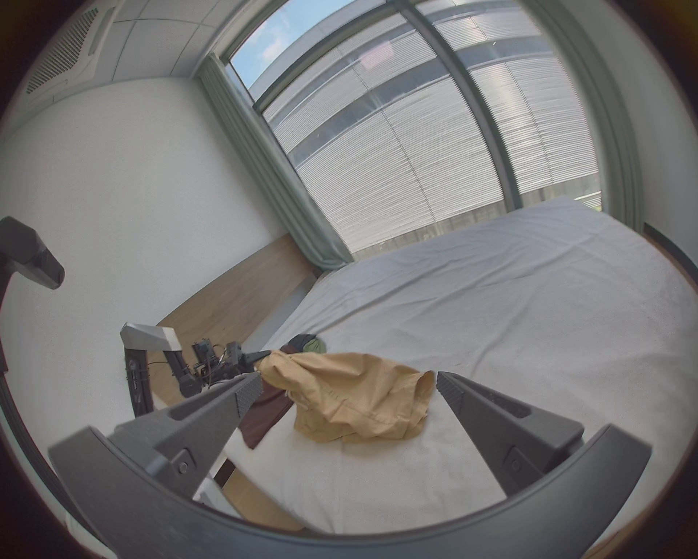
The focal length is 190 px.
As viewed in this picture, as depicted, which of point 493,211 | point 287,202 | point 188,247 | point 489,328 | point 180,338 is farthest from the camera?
point 287,202

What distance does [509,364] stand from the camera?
1.063 feet

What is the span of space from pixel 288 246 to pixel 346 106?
115.5 cm

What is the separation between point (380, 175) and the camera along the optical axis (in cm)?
122.1

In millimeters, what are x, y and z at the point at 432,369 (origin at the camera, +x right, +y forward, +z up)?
(219, 439, -233)

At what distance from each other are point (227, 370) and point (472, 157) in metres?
1.621

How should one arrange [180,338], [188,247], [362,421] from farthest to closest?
[188,247] > [180,338] > [362,421]

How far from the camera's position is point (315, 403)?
15.71 inches

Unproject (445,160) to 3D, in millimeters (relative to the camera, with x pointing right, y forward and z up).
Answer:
(639, 1026, 785)

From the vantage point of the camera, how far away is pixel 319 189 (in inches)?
55.72

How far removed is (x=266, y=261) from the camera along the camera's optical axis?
51.08 inches

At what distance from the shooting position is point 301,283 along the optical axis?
1500 millimetres

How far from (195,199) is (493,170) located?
78.77 inches

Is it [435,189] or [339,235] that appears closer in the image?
[435,189]

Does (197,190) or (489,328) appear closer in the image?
(489,328)

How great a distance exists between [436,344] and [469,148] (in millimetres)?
1236

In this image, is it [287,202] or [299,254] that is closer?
[287,202]

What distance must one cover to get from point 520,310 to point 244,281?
53.72 inches

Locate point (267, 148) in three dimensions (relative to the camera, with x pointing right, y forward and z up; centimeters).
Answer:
(-62.7, 120.3, 101.3)

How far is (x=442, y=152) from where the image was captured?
1.006 m

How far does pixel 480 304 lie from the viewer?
1.726 feet

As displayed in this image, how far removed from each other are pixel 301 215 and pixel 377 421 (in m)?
1.440

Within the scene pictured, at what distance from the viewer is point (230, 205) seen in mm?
1208
